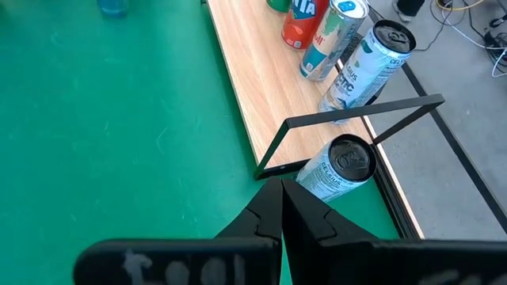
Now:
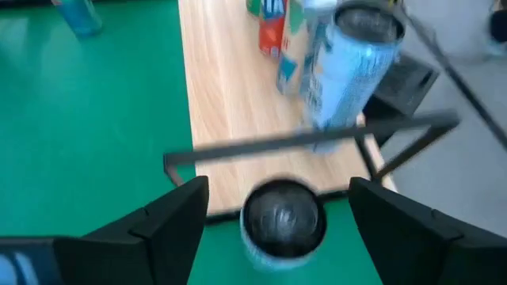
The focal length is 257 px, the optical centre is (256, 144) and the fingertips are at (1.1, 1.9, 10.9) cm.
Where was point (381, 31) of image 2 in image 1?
[402, 42]
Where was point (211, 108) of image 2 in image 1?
[252, 86]
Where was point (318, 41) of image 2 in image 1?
[344, 41]
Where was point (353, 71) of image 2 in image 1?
[382, 68]
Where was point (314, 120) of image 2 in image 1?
[343, 99]
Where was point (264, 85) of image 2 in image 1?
[289, 69]
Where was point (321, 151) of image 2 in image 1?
[339, 123]
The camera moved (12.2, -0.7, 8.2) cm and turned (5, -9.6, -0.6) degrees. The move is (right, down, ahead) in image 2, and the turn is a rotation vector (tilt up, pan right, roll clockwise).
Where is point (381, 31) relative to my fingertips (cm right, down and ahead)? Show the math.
Same point in image 1: (402, 42)
Lens distortion: small
Without the rotation = (402, 42) rotated by (-5, 9.6, 0.6) degrees = (461, 59)
Shift in x = 461 − 381 = 80 px
Pixels from centre = 461 − 256 = 205 px
Depth = (focal length × move right − pixels from centre × move ahead) / shift = (257 × 12.2 − 205 × 8.2) / 80 = (3135.4 − 1681) / 80 = 1454.4 / 80 = 18.2 cm
Right of the camera = (x − centre x) × depth / focal length = (381 − 256) × 18.2 / 257 = 8.9 cm
Down from the camera = (y − centre y) × depth / focal length = (31 − 144) × 18.2 / 257 = -8.0 cm
Offset = (right, down, depth) − fingertips = (8.9, -8.0, 18.2) − (1.1, 1.9, 10.9) = (7.8, -9.9, 7.3) cm
If I closed now, would that point be between the fingertips? no
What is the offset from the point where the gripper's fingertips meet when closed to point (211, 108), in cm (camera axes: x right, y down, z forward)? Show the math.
Same point in image 1: (252, 86)
Lens distortion: small
Without the rotation = (252, 86) rotated by (-5, 9.6, 0.6) degrees = (296, 109)
Shift in x = 296 − 211 = 85 px
Pixels from centre = 296 − 256 = 40 px
Depth = (focal length × move right − pixels from centre × move ahead) / shift = (257 × 12.2 − 40 × 8.2) / 85 = (3135.4 − 328) / 85 = 2807.4 / 85 = 33.0 cm
Right of the camera = (x − centre x) × depth / focal length = (211 − 256) × 33.0 / 257 = -5.8 cm
Down from the camera = (y − centre y) × depth / focal length = (108 − 144) × 33.0 / 257 = -4.6 cm
Offset = (right, down, depth) − fingertips = (-5.8, -4.6, 33.0) − (1.1, 1.9, 10.9) = (-6.9, -6.5, 22.1) cm
If I closed now, would that point be between the fingertips? no
